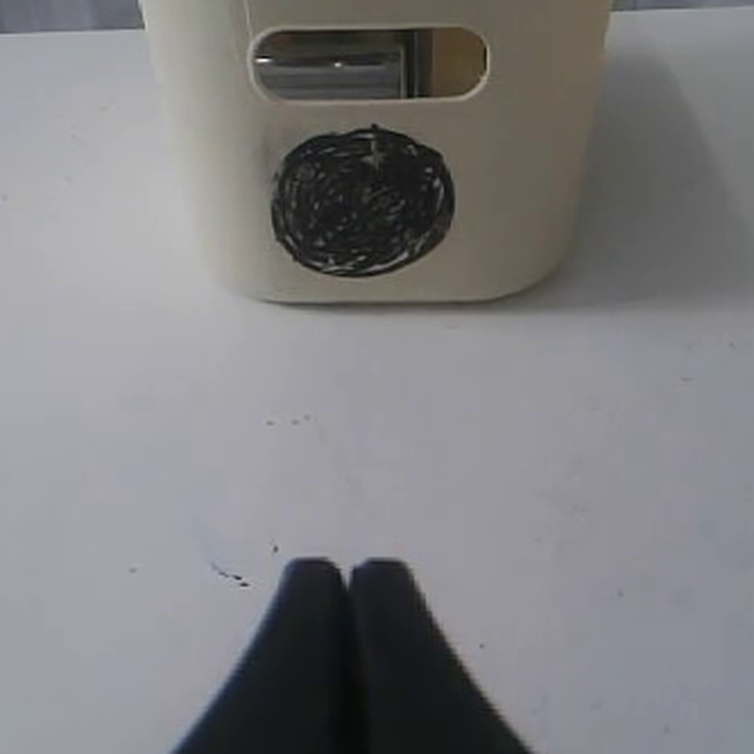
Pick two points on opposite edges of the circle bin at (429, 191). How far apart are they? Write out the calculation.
Physical span ≈ 15.7 cm
Edge pixels: (157, 76), (598, 76)
Apparent span = 598 − 157 = 441 px
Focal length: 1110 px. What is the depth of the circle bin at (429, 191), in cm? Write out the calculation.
Depth = focal length × physical span ÷ apparent span = 1110 × 15.7 ÷ 441 = 39.5 cm
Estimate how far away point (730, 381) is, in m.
0.40
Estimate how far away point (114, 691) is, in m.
0.30
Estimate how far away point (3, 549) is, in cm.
34.2
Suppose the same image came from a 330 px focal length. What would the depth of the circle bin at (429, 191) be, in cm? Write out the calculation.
Depth = focal length × physical span ÷ apparent span = 330 × 15.7 ÷ 441 = 11.7 cm
